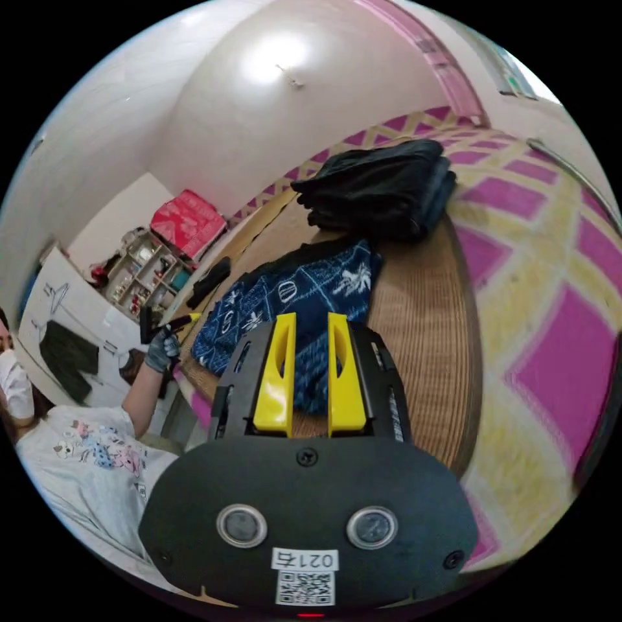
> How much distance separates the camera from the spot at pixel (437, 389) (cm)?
Roughly 15.6 centimeters from the viewpoint.
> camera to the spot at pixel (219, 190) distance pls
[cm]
Around 214.9 centimeters.
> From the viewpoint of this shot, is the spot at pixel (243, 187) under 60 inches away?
No.
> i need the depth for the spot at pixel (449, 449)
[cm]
11.4 centimeters.
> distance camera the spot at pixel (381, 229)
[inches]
It's roughly 11.2 inches from the lens.
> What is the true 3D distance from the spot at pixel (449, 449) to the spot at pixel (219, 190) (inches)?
It's about 126.7 inches.
